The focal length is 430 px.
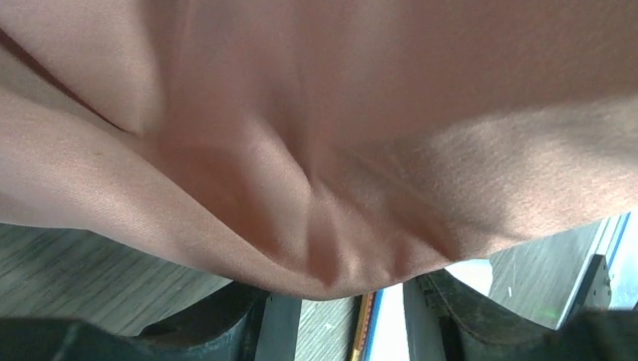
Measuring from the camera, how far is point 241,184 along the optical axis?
3.96 inches

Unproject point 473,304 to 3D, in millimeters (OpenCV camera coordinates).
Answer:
(31, 25, 83)

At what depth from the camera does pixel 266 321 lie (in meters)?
0.087

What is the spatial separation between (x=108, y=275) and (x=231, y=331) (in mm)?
78

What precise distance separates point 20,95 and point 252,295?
73mm

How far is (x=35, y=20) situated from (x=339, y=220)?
89 millimetres

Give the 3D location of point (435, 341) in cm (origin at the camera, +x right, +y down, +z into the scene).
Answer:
(2.2, 3.1, 7.9)

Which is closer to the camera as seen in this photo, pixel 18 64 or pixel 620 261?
pixel 18 64

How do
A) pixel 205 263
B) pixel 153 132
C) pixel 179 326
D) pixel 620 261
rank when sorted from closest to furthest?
pixel 179 326
pixel 205 263
pixel 153 132
pixel 620 261

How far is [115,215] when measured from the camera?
9.2cm

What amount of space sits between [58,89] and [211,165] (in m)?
0.045

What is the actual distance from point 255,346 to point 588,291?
0.446 meters

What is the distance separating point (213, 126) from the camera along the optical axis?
0.106 m

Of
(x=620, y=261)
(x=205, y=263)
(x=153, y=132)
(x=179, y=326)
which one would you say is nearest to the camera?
(x=179, y=326)

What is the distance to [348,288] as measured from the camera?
95 mm

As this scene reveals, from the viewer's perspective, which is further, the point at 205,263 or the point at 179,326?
the point at 205,263

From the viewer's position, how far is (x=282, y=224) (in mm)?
98

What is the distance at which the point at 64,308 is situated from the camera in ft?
0.405

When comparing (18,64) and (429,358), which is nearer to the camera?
(429,358)

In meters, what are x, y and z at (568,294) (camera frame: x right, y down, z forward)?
(0.248, 0.113, 0.402)

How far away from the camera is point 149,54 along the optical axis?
118mm

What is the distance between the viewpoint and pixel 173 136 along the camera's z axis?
11.3 centimetres
